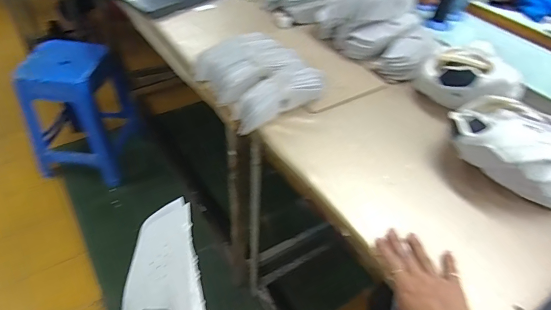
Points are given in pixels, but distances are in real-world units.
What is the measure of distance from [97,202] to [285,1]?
3.447 feet

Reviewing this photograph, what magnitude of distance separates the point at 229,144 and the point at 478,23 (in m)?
0.728

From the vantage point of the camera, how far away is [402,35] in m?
0.861

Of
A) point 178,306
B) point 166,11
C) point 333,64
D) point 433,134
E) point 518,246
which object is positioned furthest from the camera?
point 166,11

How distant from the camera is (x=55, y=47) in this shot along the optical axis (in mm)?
1361

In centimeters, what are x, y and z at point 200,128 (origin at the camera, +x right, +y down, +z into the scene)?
(-35.2, -12.6, 177.0)

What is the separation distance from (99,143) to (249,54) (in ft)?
2.811

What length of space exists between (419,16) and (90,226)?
1317 millimetres

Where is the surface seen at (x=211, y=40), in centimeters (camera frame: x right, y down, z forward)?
(-16.3, -29.1, 96.1)

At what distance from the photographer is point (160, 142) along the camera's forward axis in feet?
5.072

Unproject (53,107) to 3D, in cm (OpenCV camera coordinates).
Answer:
(-90.3, -19.1, 150.0)

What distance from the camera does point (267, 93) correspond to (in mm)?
683

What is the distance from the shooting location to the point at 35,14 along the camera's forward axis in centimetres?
197.8

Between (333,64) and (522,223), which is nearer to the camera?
(522,223)

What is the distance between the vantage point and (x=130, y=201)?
149.7 centimetres

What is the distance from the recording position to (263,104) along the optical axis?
0.684 meters

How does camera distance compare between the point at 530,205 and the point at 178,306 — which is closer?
the point at 178,306

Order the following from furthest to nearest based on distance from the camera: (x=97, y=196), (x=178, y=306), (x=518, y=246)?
(x=97, y=196)
(x=518, y=246)
(x=178, y=306)

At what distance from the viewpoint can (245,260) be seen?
1.171 meters

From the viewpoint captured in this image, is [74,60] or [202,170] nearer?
[74,60]

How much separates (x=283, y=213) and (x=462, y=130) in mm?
837

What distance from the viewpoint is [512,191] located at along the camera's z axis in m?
0.632

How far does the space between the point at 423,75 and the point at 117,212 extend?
1218 mm
